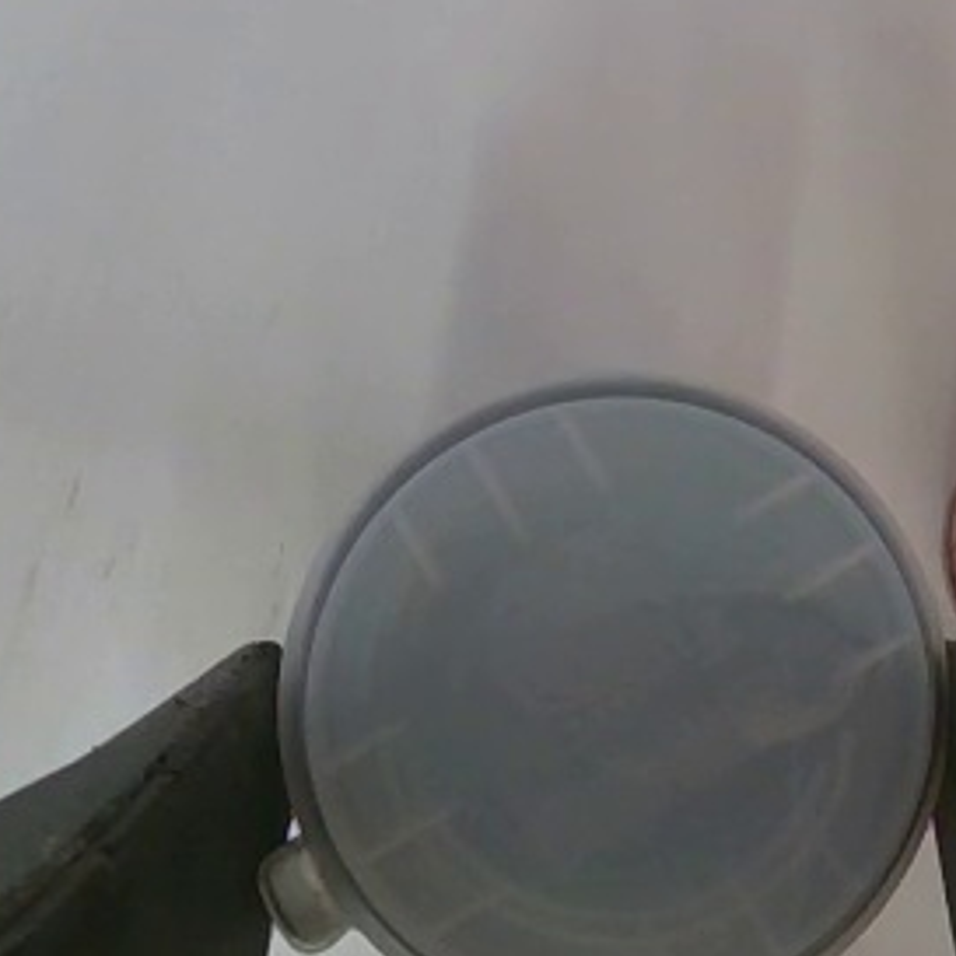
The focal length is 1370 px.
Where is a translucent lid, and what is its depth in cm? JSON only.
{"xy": [614, 653], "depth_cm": 13.1}
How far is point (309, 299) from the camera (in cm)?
28.0
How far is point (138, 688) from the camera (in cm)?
26.8
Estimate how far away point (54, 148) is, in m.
0.280
